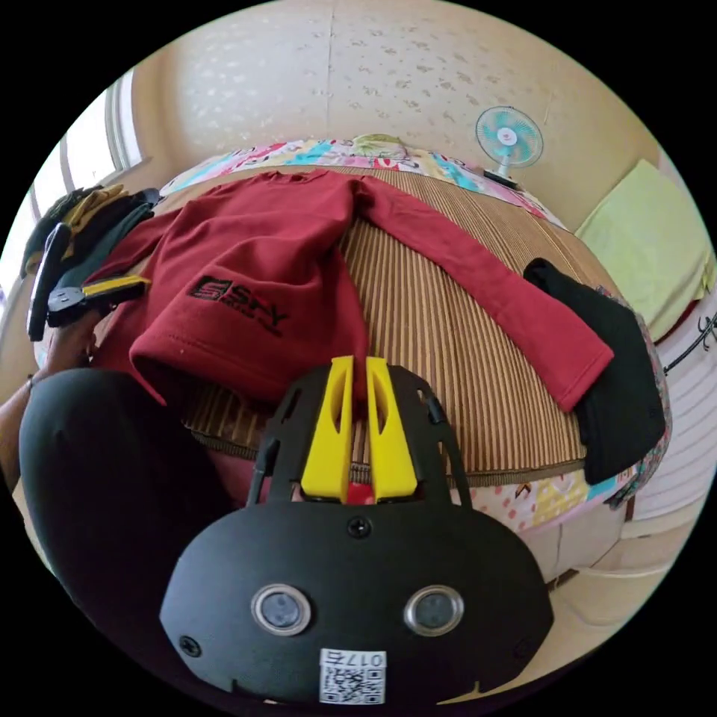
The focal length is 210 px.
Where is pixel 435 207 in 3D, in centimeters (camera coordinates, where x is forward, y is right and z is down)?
(50.4, 24.5, -47.9)

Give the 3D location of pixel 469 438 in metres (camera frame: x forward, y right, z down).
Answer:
(0.215, 0.132, 0.084)

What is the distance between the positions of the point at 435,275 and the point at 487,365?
0.179m

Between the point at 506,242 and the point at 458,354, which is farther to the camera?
the point at 506,242

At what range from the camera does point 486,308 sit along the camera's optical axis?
1.010 feet

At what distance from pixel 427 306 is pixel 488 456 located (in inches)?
8.76

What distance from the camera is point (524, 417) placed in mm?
229

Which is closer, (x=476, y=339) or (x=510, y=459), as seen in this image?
(x=510, y=459)

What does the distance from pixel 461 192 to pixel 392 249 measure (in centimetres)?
68.9

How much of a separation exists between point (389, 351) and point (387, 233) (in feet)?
0.951

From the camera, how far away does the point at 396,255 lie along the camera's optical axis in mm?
352

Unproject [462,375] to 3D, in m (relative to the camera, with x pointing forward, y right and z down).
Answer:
(0.251, 0.139, 0.013)

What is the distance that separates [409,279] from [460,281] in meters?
0.097

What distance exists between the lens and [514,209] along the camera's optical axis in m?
0.648

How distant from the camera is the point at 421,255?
1.182ft

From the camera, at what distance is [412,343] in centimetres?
26.8

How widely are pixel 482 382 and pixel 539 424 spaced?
0.383 feet

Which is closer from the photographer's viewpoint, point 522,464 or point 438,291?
point 522,464

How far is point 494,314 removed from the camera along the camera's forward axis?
30.1cm

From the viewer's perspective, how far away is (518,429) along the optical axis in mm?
221

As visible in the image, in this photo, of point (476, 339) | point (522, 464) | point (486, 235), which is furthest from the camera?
point (486, 235)

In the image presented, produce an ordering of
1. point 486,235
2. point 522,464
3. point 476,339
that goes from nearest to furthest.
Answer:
point 522,464, point 476,339, point 486,235

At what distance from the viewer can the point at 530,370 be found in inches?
10.38
